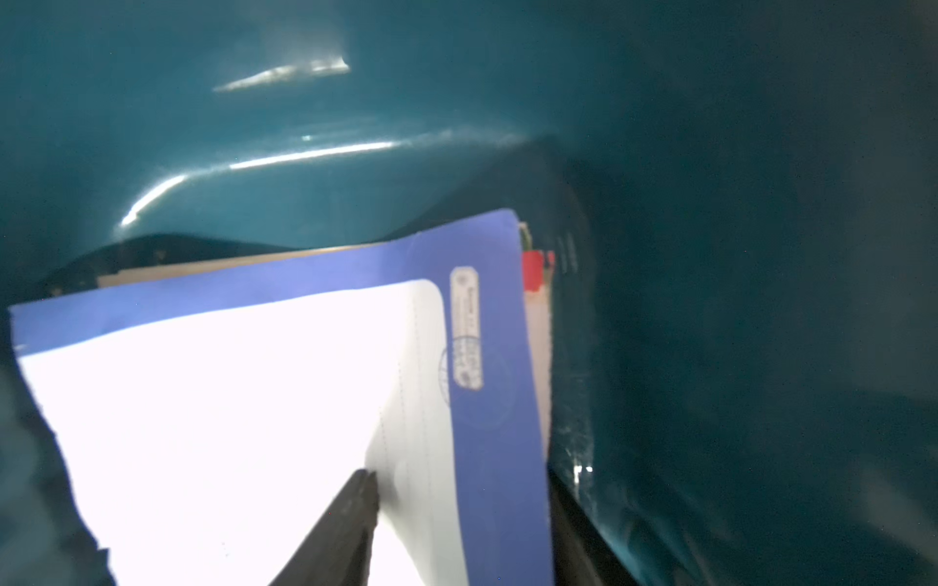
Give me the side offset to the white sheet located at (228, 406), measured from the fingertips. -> 5.7 centimeters left.
